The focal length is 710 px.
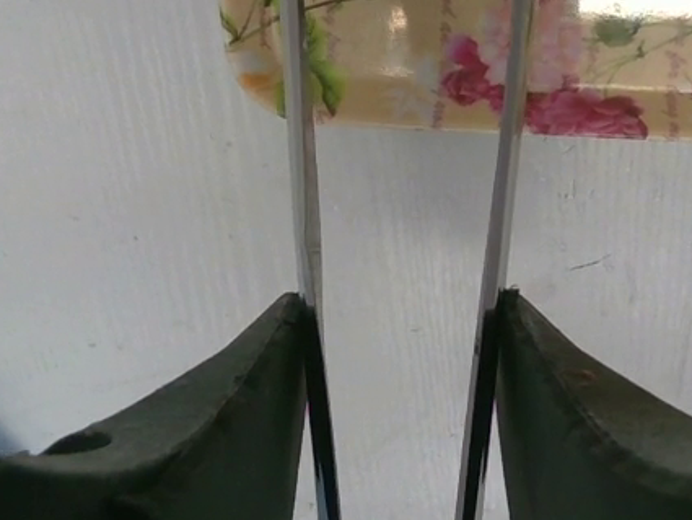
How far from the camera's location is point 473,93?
0.683 feet

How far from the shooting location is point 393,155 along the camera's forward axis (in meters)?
0.226

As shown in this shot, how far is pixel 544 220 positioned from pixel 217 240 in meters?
0.115

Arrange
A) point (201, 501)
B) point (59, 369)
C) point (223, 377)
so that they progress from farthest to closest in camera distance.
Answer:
point (59, 369) → point (223, 377) → point (201, 501)

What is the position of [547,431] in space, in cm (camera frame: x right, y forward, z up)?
(2.7, 9.4, -2.3)

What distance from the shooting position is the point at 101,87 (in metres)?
0.239

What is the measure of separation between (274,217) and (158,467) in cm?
18.6

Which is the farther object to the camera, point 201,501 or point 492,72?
point 492,72

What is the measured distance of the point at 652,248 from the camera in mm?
221

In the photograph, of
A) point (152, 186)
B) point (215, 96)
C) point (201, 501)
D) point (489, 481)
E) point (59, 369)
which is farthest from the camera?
point (59, 369)

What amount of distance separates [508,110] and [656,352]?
0.342 ft

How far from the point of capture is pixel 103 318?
0.282 meters

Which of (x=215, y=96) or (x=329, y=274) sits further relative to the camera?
(x=329, y=274)

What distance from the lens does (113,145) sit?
248 mm

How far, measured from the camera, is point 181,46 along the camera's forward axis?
0.743 ft

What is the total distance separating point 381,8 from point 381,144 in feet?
0.140

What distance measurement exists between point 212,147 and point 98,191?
0.048 m

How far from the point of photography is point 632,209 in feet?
0.713

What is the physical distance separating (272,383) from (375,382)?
0.166 metres

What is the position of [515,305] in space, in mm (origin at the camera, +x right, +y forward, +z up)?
(32, 131, -9)

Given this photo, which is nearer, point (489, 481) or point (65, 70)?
point (65, 70)

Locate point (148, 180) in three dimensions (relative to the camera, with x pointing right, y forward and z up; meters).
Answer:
(-0.068, 0.251, 0.028)

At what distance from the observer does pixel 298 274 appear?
0.827ft
